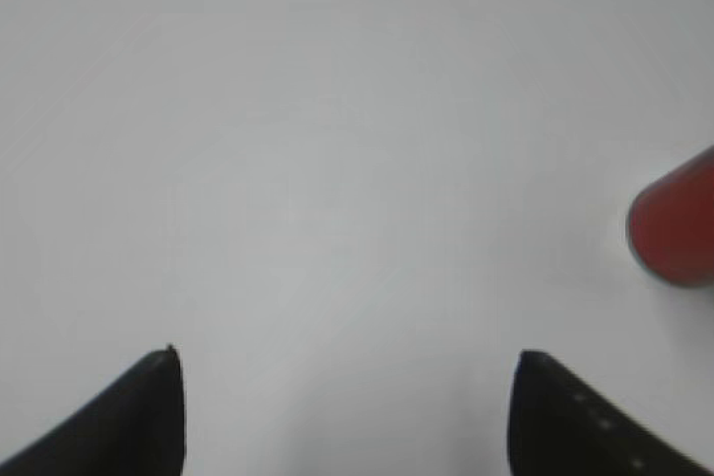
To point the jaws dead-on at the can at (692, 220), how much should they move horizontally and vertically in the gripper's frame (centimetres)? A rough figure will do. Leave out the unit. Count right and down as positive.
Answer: [+14, +2]
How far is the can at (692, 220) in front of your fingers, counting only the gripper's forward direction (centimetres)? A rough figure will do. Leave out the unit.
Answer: 15
